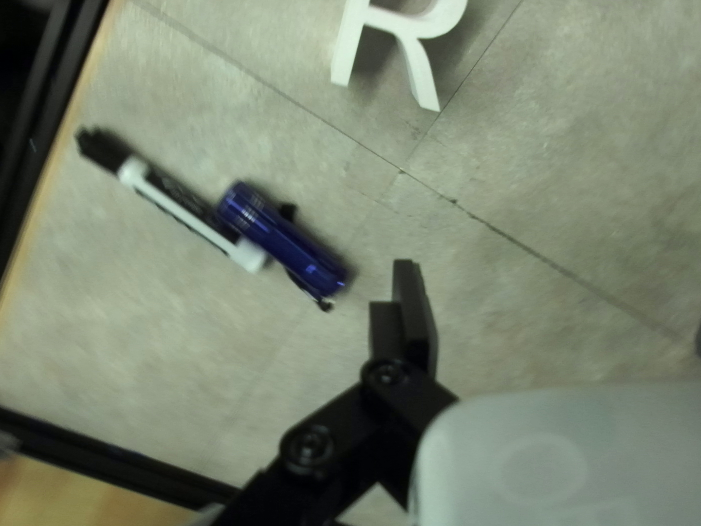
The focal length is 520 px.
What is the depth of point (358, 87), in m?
0.287
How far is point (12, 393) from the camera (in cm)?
38.2
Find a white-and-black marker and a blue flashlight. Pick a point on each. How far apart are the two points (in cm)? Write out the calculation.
White-and-black marker: pixel (186, 210), depth ~ 30.1 cm
Blue flashlight: pixel (277, 238), depth ~ 30.3 cm
Difference across the image ~ 5.5 cm
Depth difference = 30.3 - 30.1 = 0.2 cm
Straight-line distance = sqrt(difference across the image**2 + depth difference**2) = sqrt(5.5**2 + 0.2**2) = 5.5 cm
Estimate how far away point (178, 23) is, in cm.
26.7
